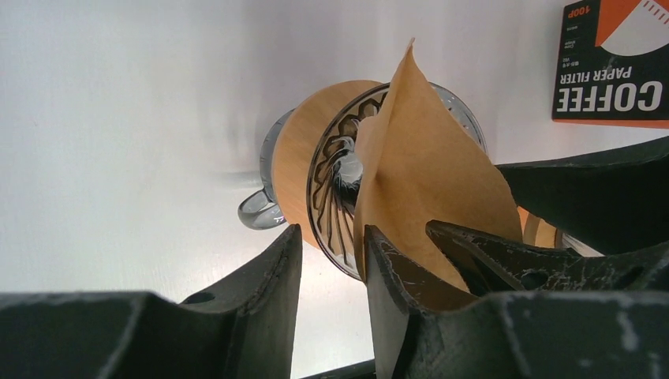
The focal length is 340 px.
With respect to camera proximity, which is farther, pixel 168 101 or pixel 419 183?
pixel 168 101

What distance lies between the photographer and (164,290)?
0.996 ft

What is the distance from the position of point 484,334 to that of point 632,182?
0.422 ft

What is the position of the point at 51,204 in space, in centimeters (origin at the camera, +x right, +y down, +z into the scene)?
(-22.1, 1.1, 26.1)

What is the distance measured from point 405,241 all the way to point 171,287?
0.241m

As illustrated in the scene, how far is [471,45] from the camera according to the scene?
36.2cm

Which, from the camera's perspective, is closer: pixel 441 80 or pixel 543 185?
pixel 543 185

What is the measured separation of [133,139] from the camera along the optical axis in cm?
27.1

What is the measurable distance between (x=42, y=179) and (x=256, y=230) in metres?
0.167

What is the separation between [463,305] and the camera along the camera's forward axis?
0.069m

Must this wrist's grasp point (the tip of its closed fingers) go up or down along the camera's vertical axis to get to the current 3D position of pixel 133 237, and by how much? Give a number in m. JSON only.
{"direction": "down", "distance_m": 0.022}

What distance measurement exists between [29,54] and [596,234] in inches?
14.34

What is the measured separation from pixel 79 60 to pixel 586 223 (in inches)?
13.26

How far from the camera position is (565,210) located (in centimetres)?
15.6

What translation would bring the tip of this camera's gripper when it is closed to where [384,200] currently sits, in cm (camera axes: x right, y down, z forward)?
(2.4, -1.3, 0.5)

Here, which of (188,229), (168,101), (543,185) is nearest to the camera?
(543,185)

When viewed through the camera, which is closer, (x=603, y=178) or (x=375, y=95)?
(x=603, y=178)

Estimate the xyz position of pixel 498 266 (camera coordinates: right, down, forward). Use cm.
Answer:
(5.8, 2.7, 12.1)

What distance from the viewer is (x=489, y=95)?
1.260ft

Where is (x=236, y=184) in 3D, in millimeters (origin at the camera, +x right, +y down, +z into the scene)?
(-91, -6, 307)

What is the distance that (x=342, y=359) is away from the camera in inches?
15.32

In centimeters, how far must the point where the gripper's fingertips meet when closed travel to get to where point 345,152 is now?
4.7

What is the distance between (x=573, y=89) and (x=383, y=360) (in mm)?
434

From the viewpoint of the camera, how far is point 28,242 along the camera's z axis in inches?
10.26

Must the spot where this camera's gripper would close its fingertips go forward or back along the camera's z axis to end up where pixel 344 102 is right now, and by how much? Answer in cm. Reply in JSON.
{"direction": "forward", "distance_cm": 6.6}

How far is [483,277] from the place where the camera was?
0.135m

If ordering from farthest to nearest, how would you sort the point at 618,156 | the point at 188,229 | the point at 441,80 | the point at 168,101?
1. the point at 441,80
2. the point at 188,229
3. the point at 168,101
4. the point at 618,156
